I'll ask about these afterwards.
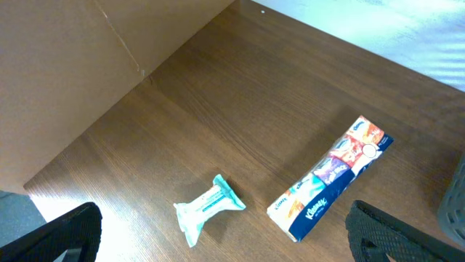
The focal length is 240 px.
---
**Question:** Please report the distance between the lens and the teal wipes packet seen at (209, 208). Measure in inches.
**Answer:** The teal wipes packet seen at (209, 208) sits about 17.0 inches away.

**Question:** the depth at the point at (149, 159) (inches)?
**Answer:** 21.4 inches or so.

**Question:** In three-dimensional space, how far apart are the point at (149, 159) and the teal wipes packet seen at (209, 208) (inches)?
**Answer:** approx 7.9 inches

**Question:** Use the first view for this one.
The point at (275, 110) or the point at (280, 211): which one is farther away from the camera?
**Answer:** The point at (275, 110) is the farther one.

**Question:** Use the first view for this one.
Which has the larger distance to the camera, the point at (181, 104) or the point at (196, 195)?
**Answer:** the point at (181, 104)

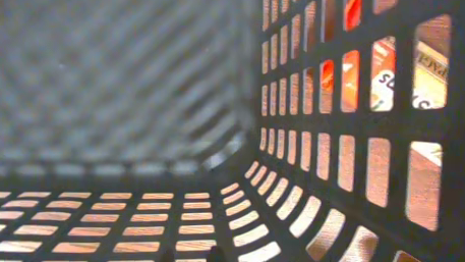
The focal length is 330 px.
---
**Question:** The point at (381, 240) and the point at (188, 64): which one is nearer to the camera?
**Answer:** Looks like the point at (381, 240).

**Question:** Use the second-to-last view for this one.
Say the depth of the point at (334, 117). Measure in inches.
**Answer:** Estimated at 21.1 inches.

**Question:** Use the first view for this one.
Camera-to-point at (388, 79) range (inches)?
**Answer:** It's roughly 22.2 inches from the lens.

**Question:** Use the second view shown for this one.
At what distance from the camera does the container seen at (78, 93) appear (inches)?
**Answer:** Maybe 11.5 inches.

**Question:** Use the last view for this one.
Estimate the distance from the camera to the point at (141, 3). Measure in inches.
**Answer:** 11.6 inches or so.

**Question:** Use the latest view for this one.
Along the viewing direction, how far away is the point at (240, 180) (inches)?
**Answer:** It's about 11.8 inches away.

